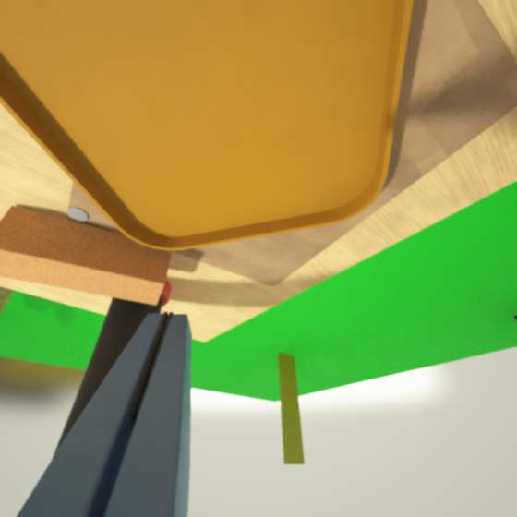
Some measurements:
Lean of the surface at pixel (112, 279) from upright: 90°
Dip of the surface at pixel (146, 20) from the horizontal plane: 0°
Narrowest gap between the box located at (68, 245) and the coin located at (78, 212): 4 millimetres
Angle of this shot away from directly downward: 53°
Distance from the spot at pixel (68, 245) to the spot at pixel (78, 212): 38 millimetres
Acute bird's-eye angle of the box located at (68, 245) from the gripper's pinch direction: 24°
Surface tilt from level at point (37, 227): 90°
